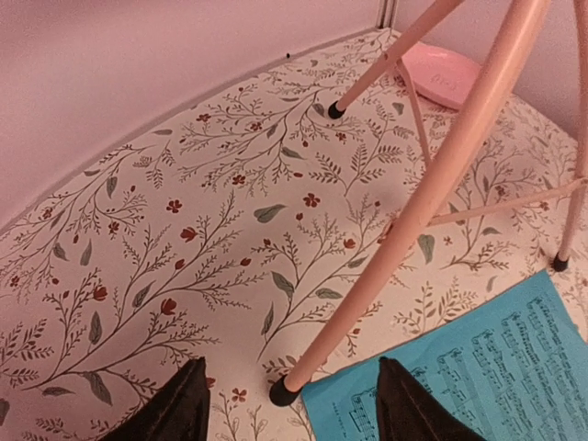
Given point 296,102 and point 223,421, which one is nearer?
point 223,421

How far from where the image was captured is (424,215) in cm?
12.7

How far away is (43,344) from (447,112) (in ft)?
1.925

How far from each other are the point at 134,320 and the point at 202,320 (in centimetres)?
6.3

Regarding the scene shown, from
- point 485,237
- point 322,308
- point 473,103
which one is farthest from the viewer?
point 485,237

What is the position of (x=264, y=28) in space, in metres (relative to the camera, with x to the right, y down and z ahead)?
(-0.044, -0.305, 0.443)

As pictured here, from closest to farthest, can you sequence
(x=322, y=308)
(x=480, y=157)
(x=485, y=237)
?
(x=322, y=308), (x=485, y=237), (x=480, y=157)

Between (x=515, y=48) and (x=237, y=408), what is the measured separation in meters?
0.275

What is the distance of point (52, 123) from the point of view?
29.6 cm

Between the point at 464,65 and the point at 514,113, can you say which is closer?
the point at 514,113

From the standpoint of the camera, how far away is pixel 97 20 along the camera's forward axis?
0.262 metres

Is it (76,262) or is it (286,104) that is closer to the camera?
(76,262)

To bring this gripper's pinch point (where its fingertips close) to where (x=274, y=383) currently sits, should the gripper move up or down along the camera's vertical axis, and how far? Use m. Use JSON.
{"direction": "down", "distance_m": 0.077}

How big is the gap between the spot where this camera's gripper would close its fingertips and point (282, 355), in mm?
150

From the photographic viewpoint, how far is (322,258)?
0.281 metres

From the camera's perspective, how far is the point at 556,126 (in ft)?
1.421

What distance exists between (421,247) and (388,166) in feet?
0.353

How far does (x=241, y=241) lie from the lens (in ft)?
0.950

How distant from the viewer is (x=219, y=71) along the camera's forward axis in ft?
1.446

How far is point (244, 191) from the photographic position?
32.3 centimetres

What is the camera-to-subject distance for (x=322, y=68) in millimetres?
471

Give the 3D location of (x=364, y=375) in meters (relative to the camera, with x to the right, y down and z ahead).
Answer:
(0.058, 0.125, 0.222)

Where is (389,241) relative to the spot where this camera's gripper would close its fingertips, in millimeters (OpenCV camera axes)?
(44, -41, 44)

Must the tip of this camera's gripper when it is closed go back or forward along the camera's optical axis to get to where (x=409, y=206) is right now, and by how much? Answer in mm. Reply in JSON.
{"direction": "forward", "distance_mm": 37}

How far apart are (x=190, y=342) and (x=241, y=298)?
0.189ft

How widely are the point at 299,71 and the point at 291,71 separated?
0.038ft

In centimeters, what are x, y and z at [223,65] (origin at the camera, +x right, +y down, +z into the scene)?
(-10.5, -23.4, 43.9)
